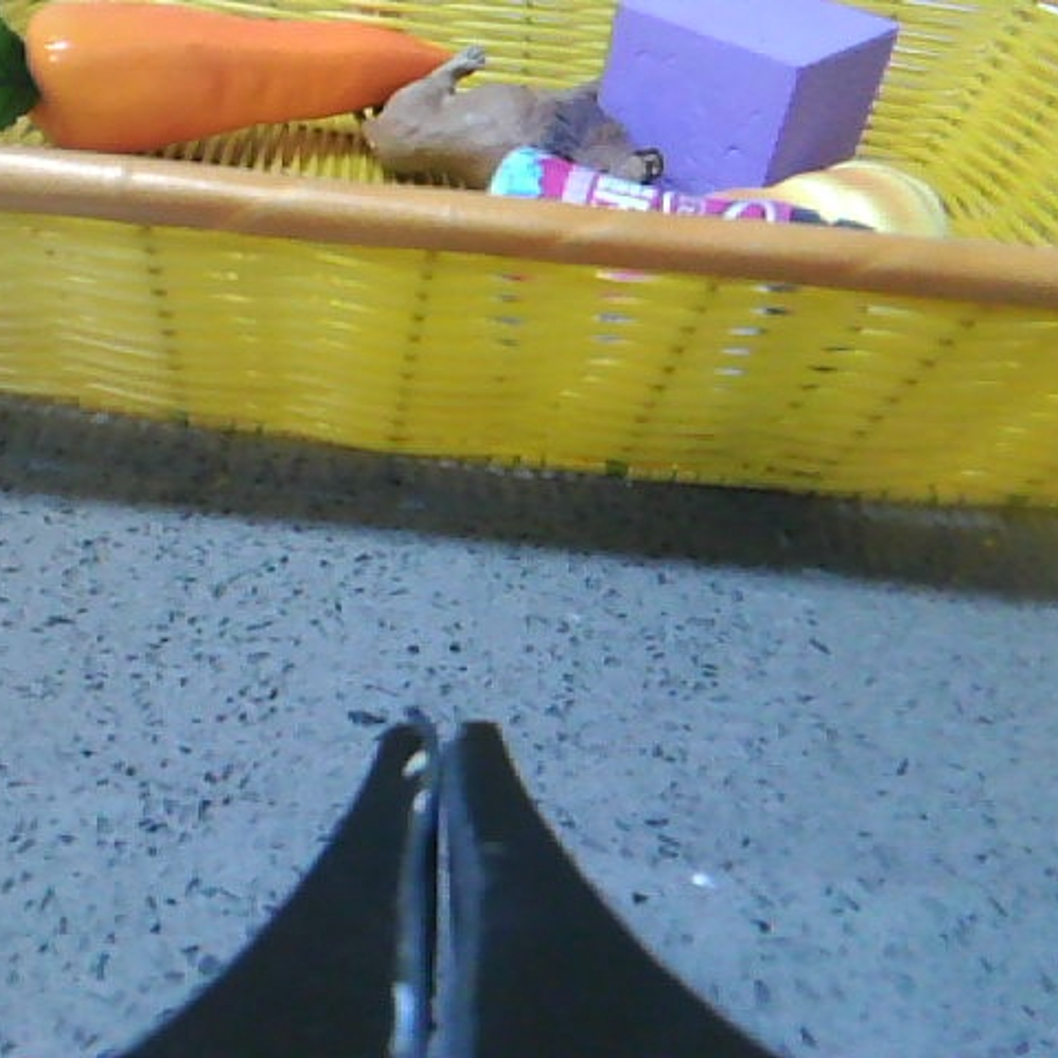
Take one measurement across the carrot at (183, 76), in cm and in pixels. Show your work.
Actual span ≈ 12.2 cm
Edge pixels: (34, 76), (422, 76)
Span in pixels = 422 − 34 = 388 px
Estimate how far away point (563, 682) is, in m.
0.188
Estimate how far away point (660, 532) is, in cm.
22.4
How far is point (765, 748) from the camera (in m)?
0.182
